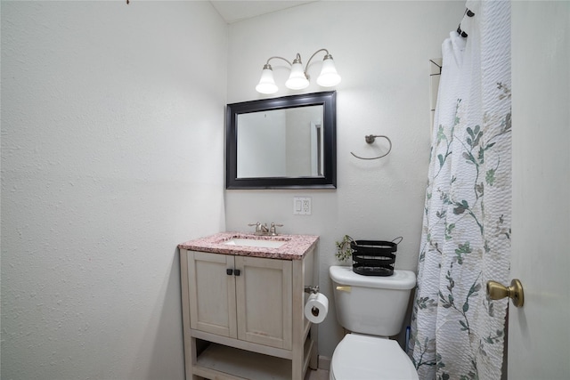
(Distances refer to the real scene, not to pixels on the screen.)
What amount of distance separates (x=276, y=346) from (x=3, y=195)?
1145mm

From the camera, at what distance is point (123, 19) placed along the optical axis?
36.1 inches

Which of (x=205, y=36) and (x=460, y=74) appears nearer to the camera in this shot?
(x=460, y=74)

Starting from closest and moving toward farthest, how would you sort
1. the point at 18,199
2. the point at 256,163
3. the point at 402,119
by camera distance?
the point at 18,199 → the point at 402,119 → the point at 256,163

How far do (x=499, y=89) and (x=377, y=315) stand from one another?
1.11m

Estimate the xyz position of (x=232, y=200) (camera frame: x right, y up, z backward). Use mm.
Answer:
(-395, -80, -1646)

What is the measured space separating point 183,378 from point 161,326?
39 cm

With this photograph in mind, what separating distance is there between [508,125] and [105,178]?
1430 mm

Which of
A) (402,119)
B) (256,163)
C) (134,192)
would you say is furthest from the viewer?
(256,163)

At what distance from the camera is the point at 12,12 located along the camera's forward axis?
2.05 feet

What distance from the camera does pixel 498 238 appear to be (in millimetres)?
714

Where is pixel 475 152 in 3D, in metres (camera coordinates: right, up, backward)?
(0.80, 0.16, -0.93)

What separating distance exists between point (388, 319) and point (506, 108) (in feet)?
3.47

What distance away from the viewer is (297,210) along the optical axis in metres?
1.49

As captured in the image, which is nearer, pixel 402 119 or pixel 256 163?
pixel 402 119

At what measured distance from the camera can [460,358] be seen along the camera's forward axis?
957 millimetres

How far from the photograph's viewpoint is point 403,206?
132 cm

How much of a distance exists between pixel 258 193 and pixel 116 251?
0.88 metres

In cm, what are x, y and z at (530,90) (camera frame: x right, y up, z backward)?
(51, 21, -46)

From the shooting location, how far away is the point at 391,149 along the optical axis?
1.33m

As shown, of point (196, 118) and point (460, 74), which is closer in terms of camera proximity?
point (460, 74)

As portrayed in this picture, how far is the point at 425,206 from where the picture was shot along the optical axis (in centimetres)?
122

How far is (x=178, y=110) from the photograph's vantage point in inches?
47.6
